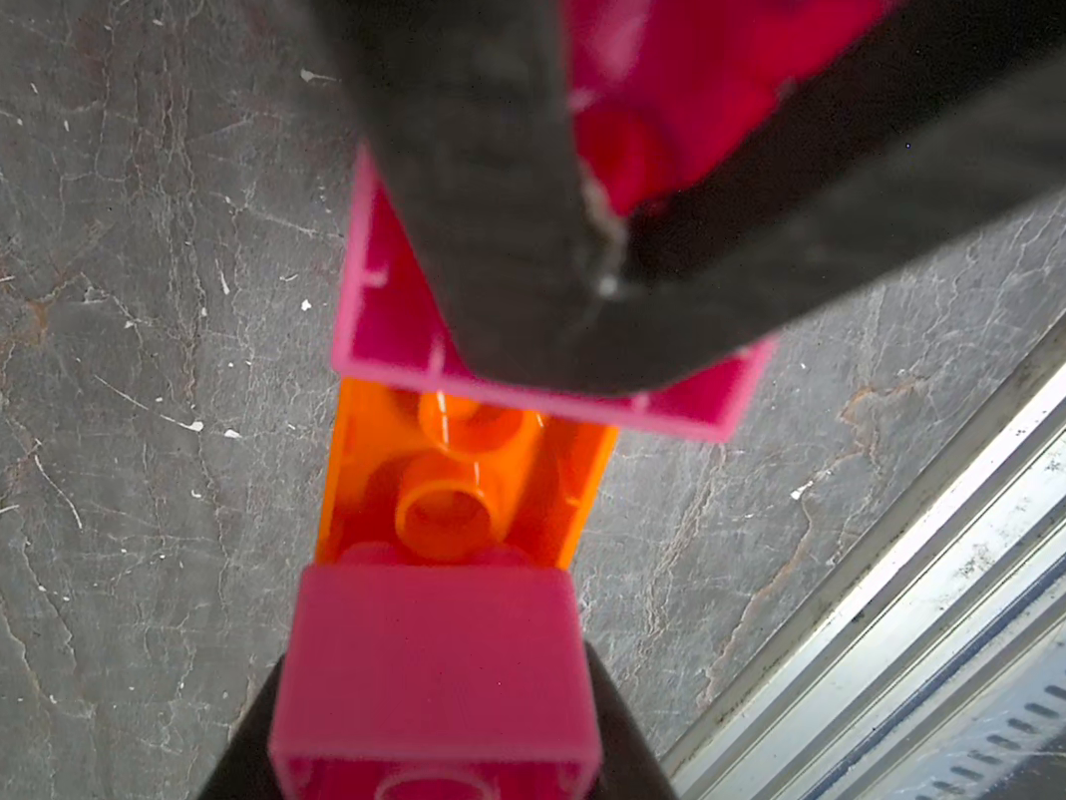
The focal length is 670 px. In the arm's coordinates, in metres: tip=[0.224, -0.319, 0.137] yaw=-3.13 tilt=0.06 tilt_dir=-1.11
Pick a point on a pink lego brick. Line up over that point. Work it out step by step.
Pink lego brick: pixel (433, 727)
Where the gripper would land: (445, 313)
Offset right in the image ≈ 0.001 m
Offset up in the image ≈ 0.026 m, ignoring height (the point only appears below the landing spot because of the viewpoint)
Image right, in the arm's axes = (cos(yaw), sin(yaw)) = (cos(-3.13), sin(-3.13)) = (-1.000, -0.012)
Image up, in the arm's axes = (-sin(yaw), cos(yaw)) = (0.012, -1.000)
Move = offset right × image right + offset up × image up = 0.001 × (-1.000, -0.012) + 0.026 × (0.012, -1.000) = (-0.001, -0.026) m
Target = tip + move = (0.224, -0.319) + (-0.001, -0.026) = (0.223, -0.345) m
Distance to move = √((-0.001)² + (-0.026)²) = 0.026 m
Lined up before the move (within 0.02 m)? 0.026 ≥ 0.02, so no
